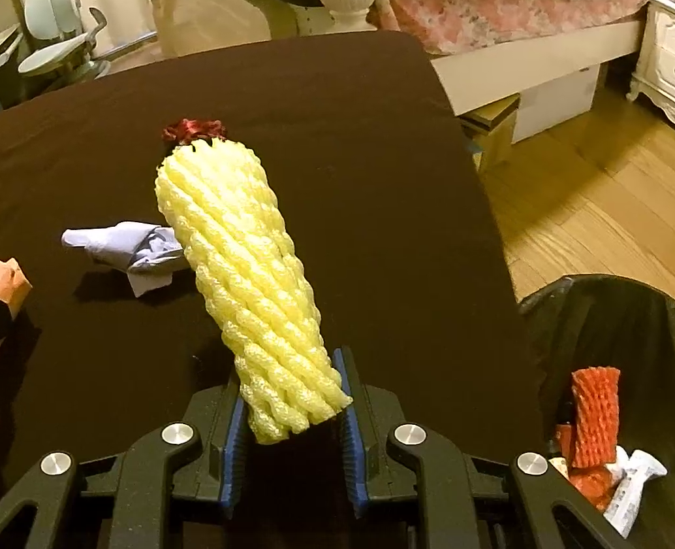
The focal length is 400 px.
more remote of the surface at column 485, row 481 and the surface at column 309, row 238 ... surface at column 309, row 238
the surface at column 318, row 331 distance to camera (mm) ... 98
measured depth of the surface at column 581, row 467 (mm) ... 262
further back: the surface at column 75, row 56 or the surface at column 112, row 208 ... surface at column 75, row 56
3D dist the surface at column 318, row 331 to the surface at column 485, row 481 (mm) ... 53
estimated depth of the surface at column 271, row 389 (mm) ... 89
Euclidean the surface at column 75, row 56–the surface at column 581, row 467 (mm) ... 2579
